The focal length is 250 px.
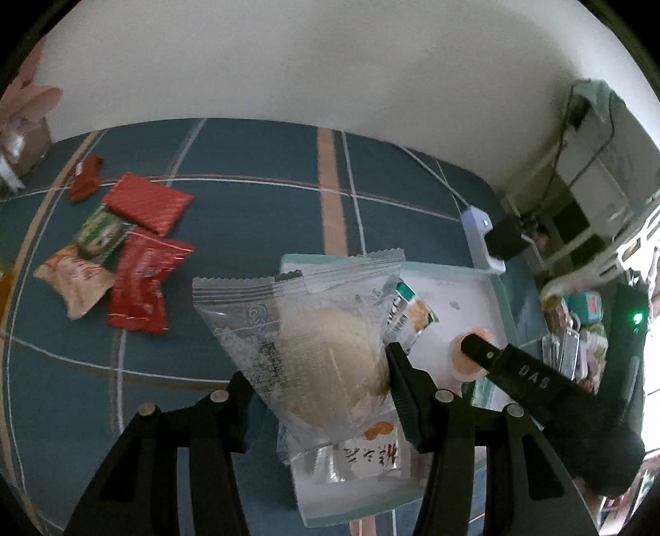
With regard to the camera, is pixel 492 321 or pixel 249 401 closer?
pixel 249 401

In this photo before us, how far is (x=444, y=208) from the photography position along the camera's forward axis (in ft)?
1.217

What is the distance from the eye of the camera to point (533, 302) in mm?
356

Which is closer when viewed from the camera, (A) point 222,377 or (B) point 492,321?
(A) point 222,377

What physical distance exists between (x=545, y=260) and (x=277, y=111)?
62.7 cm

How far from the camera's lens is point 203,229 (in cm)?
23.4

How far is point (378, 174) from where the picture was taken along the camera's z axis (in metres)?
0.353

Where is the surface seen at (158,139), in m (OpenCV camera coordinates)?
(-0.256, -0.214, 0.269)

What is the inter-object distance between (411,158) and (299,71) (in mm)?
253

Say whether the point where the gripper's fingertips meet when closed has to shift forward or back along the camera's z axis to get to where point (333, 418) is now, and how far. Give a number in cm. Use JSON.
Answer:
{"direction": "back", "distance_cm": 4.2}

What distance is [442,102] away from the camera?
328 mm

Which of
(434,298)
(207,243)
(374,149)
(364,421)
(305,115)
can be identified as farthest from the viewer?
(374,149)

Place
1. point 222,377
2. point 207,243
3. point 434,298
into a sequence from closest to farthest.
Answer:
1. point 222,377
2. point 207,243
3. point 434,298

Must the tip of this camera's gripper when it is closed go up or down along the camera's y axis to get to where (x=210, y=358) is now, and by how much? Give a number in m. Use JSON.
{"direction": "down", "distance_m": 0.028}

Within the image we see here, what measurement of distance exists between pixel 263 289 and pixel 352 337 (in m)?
0.038

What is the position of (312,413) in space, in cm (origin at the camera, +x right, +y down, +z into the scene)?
(-0.7, 5.1, 8.8)

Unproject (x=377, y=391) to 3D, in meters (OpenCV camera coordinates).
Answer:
(0.020, 0.044, 0.094)

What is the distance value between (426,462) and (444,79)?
53.1cm

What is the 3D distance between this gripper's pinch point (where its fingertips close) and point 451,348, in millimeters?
128

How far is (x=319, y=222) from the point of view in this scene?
27.9cm

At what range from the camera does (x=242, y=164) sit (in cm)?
28.6

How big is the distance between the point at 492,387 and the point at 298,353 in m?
0.249

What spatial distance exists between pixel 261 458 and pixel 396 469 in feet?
0.381

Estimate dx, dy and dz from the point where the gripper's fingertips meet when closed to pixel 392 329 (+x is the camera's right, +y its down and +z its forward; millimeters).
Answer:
(55, 6, 84)

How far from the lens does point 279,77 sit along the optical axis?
0.924 ft

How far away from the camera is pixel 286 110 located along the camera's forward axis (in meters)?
0.337

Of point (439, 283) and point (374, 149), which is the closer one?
point (439, 283)
